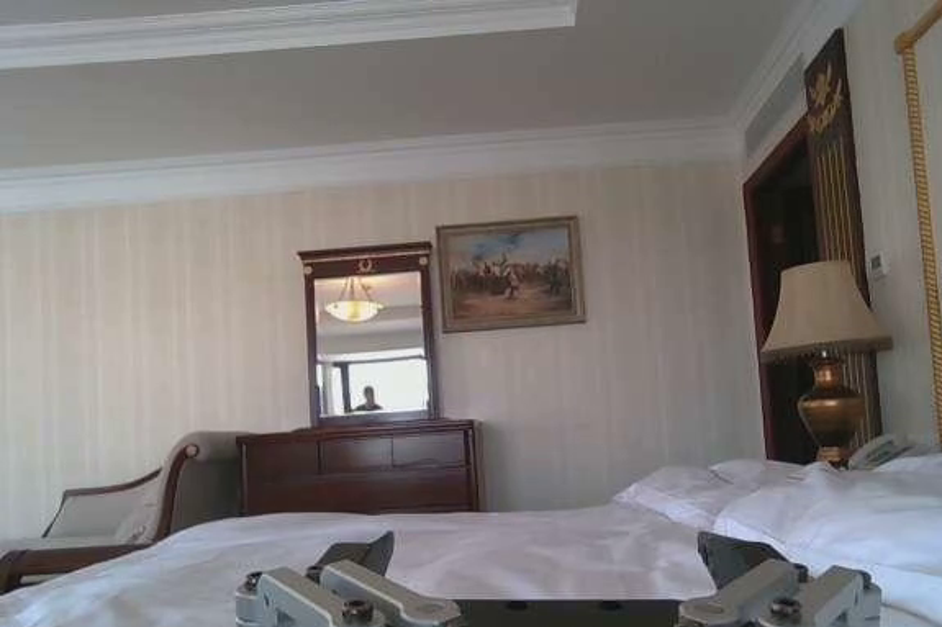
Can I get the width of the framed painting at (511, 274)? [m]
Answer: 0.774 m
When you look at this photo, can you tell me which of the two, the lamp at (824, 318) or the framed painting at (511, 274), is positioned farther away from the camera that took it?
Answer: the framed painting
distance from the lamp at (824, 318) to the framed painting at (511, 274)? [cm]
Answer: 182.0 cm
